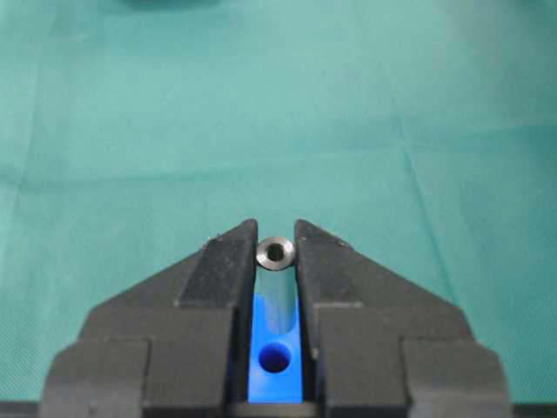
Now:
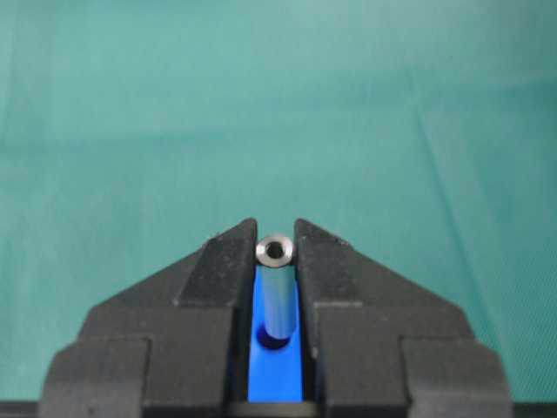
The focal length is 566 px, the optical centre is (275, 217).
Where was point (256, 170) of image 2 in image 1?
[259, 206]
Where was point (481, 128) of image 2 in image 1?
[465, 169]
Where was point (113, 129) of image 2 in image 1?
[128, 168]
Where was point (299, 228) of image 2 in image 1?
on the gripper
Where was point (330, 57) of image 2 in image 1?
[327, 103]
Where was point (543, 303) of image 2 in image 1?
[521, 329]
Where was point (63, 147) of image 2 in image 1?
[82, 184]
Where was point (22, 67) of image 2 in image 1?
[44, 111]
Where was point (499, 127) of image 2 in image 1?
[482, 168]
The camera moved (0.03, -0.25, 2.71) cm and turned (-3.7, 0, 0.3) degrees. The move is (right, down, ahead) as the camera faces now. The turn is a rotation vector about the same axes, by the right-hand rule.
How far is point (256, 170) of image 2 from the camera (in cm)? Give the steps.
Same point in image 1: (259, 206)
Lens distortion: small
Corrected for the turn = (259, 206) rotated by (3.7, 0, -0.3) degrees = (259, 169)
Shift in x = 259 - 256 = 3 px, too small to triangulate
Estimated depth ≈ 31.0 cm
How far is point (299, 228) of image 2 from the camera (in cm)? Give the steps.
Same point in image 1: it moves with the camera, so can't triangulate
Estimated depth ≈ 14.0 cm
